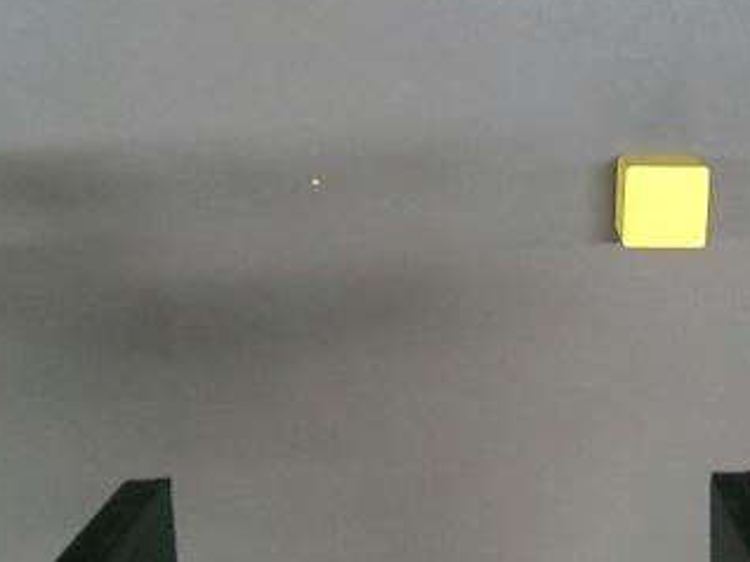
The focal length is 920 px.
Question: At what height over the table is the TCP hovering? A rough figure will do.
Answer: 17 in

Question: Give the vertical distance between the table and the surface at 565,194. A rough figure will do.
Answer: 0 in

